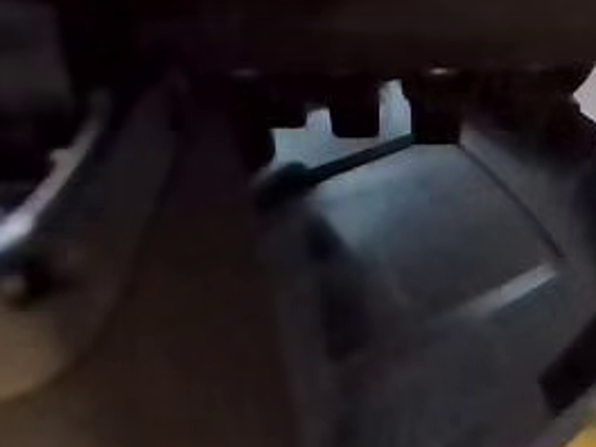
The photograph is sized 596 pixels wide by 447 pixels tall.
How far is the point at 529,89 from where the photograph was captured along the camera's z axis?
0.386 feet

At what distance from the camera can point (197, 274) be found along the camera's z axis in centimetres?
6.3

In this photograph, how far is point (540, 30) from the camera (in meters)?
0.065

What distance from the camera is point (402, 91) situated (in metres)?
0.112

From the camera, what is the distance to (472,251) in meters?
0.116

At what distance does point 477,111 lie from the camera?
126 millimetres

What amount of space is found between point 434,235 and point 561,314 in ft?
0.098

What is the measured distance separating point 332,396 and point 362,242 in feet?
0.078

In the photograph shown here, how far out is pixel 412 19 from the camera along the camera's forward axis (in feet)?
0.204

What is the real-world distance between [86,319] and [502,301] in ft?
0.267

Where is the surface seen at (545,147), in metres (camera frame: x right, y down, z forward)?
(0.050, -0.015, 0.135)

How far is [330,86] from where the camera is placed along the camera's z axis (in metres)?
0.095

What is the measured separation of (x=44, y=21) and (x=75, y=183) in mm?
13

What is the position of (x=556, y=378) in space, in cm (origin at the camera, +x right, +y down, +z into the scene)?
(4.4, 2.6, 11.5)

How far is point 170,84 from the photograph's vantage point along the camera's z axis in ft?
0.201

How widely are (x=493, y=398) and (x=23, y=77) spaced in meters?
0.083

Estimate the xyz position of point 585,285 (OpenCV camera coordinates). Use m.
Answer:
(0.054, 0.012, 0.127)
